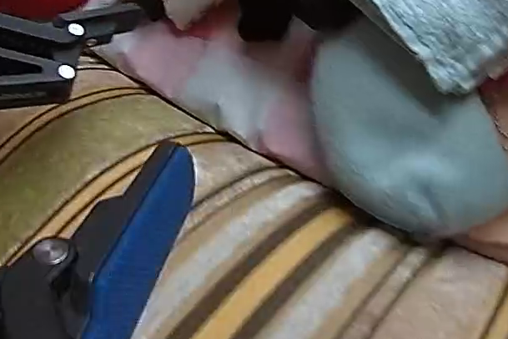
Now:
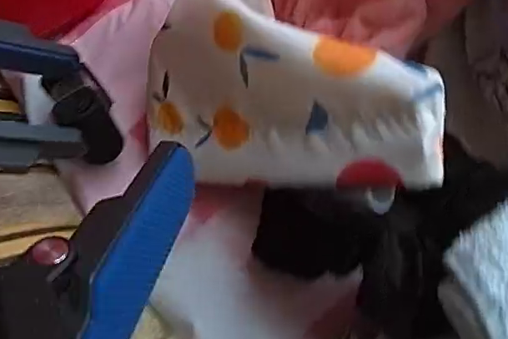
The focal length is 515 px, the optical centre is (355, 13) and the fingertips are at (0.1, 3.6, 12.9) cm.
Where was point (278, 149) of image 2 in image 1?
out of view
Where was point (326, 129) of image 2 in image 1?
out of view
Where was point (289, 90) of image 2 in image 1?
out of view
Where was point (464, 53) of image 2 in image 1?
out of view
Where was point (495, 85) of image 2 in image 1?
out of view
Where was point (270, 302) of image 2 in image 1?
[264, 66]
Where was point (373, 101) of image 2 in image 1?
out of view
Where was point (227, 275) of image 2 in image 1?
[234, 62]
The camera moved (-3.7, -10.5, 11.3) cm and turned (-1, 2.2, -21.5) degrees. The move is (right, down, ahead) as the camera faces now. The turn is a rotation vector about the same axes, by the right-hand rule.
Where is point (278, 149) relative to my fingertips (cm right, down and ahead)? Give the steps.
In image 1: out of view, so can't triangulate
Depth by eye ≈ 15.9 cm
Right of the camera ≈ -2.5 cm
Down from the camera ≈ 4.3 cm
Offset = (right, down, depth) - fingertips = (-2.5, 4.3, 15.9) - (0.1, 3.6, 12.9) = (-2.6, 0.7, 3.0) cm
If I closed now, would that point be between the fingertips? no
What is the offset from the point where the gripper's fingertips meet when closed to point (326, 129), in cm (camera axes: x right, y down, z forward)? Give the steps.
In image 1: out of view, so can't triangulate
Depth by eye ≈ 15.0 cm
Right of the camera = (x - centre x) × depth / focal length = (326 - 355) × 15.0 / 515 = -0.8 cm
Down from the camera = (y - centre y) × depth / focal length = (129 - 13) × 15.0 / 515 = 3.4 cm
Offset = (right, down, depth) - fingertips = (-0.8, 3.4, 15.0) - (0.1, 3.6, 12.9) = (-0.9, -0.2, 2.1) cm
If I closed now, would that point be between the fingertips? no
